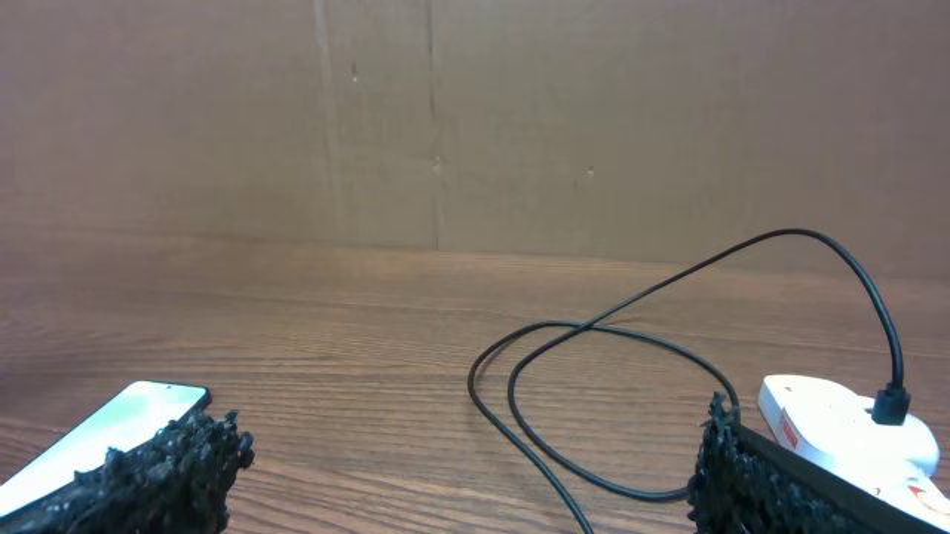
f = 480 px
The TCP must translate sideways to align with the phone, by 10 inches to the left.
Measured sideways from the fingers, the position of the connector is 9 inches to the right.
